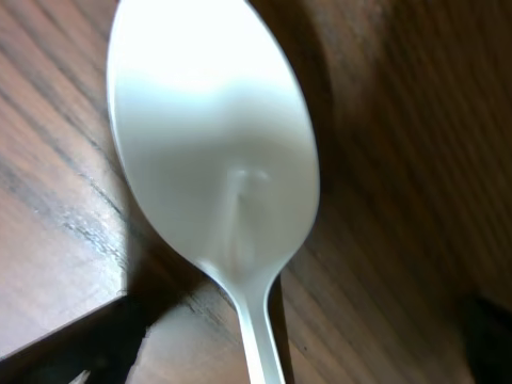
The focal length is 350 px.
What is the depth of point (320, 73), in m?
0.069
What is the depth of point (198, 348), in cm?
10.1
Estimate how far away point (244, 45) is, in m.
0.062
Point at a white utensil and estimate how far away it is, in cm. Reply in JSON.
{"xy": [213, 134], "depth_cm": 6.9}
